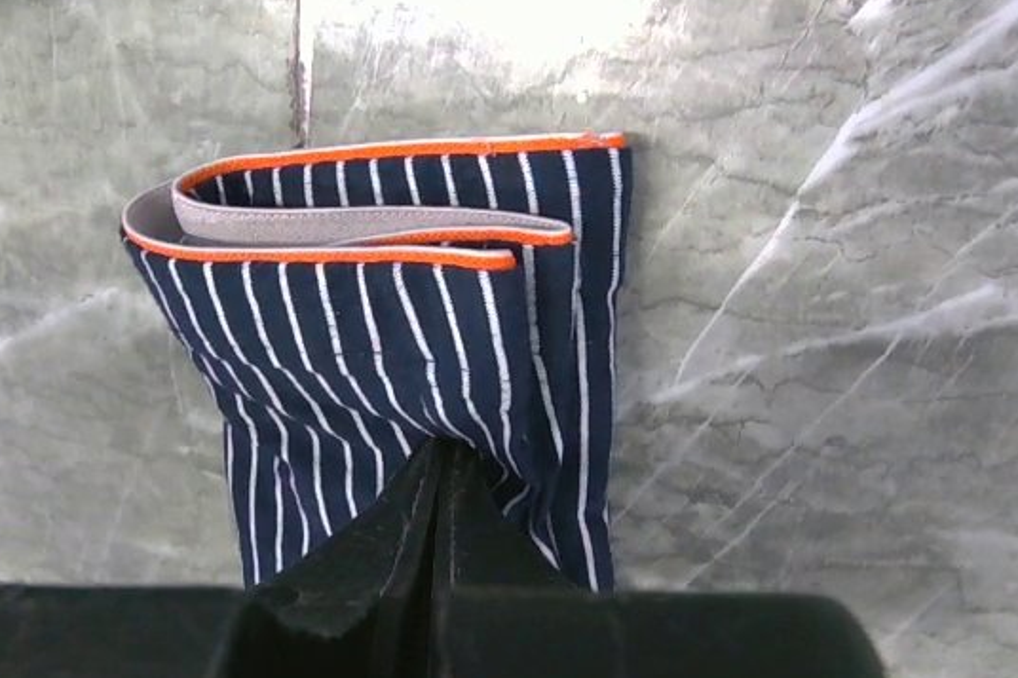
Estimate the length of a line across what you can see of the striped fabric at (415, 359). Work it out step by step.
Actual size ≈ 8.1 cm
Edge pixels: (193, 357), (614, 361)
Size in the image = √((614 - 193)² + (361 - 357)²) = 421 px
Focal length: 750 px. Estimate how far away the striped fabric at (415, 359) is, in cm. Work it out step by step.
Distance = focal length · actual size / size in the image = 750 · 8.1 / 421 = 14.4 cm
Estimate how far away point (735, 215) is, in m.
0.121
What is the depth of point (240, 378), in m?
0.147
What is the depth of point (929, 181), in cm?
11.0
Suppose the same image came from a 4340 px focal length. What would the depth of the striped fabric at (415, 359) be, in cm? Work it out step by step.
Distance = focal length · actual size / size in the image = 4340 · 8.1 / 421 = 83.5 cm
